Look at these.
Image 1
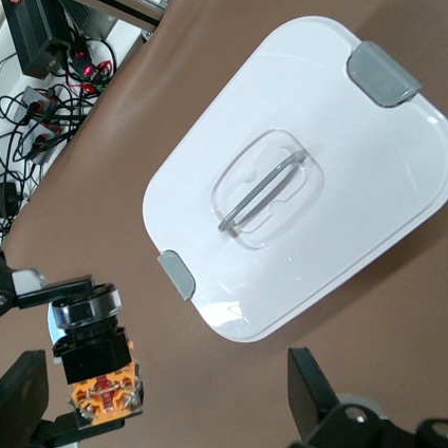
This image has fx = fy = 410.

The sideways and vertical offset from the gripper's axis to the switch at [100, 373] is 3.2 cm to the left and 1.9 cm down.
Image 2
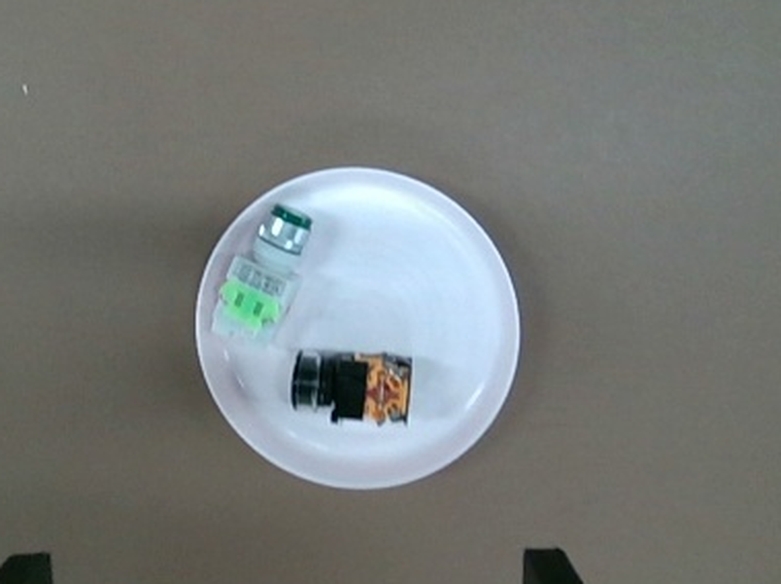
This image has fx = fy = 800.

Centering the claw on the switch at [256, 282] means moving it 3.3 cm to the left and 2.4 cm up.
